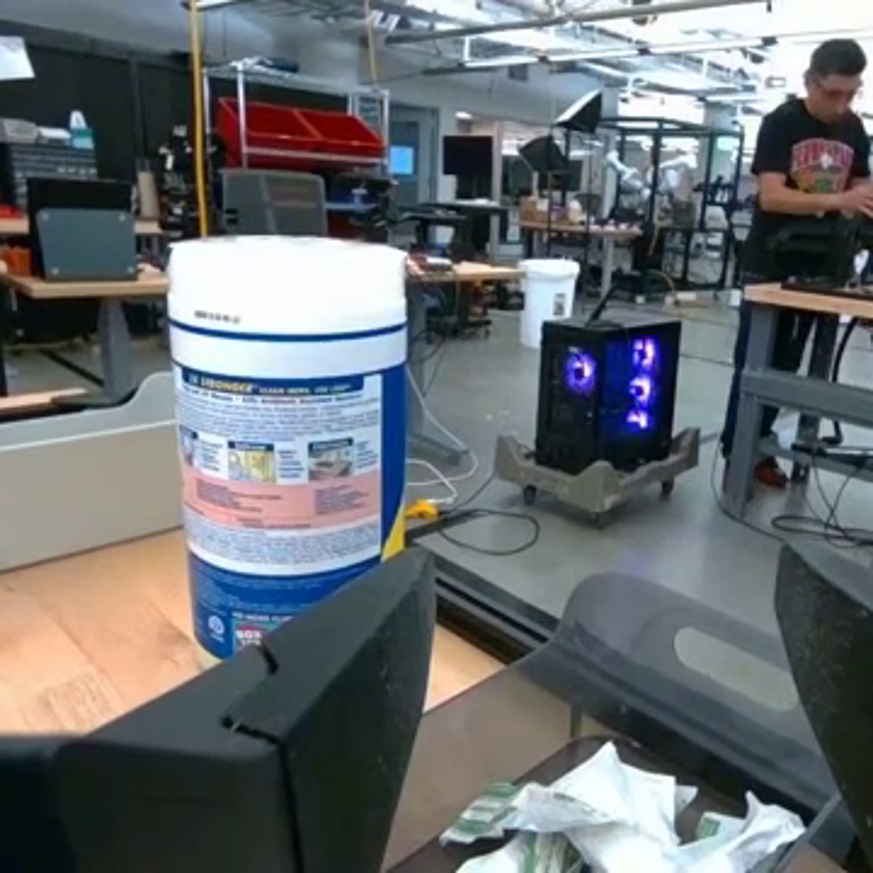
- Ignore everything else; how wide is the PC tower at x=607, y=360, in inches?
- 17.5 in, roughly.
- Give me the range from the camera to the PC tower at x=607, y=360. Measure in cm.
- Close to 234.5 cm.
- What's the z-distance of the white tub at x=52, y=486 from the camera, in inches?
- I'd estimate 19.4 in.
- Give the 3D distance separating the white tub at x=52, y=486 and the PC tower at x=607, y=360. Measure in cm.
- Close to 194.8 cm.
